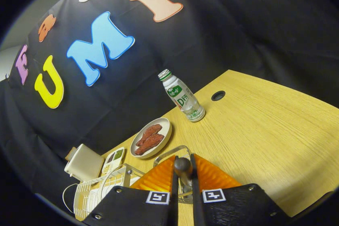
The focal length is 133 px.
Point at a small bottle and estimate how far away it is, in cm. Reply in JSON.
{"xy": [182, 96], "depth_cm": 37.7}
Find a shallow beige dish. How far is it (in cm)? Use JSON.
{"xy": [151, 138], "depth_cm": 44.8}
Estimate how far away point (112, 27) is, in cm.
45.6
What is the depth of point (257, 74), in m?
0.64
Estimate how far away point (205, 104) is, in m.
0.49
